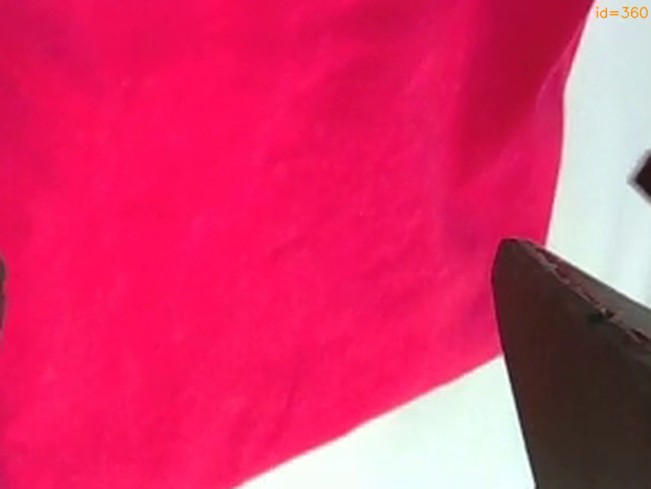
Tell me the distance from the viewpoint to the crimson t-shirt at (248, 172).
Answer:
25.2 centimeters
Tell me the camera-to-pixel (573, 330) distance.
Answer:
11.6 centimeters
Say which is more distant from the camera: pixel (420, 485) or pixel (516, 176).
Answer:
pixel (420, 485)
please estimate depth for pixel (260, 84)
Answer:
23.8 centimeters
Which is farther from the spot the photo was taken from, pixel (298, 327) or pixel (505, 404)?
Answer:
pixel (505, 404)
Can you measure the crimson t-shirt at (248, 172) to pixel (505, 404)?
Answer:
25.3 centimeters
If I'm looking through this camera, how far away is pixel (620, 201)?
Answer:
44.1 centimeters
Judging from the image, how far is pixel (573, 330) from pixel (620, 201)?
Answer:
34.5 centimeters
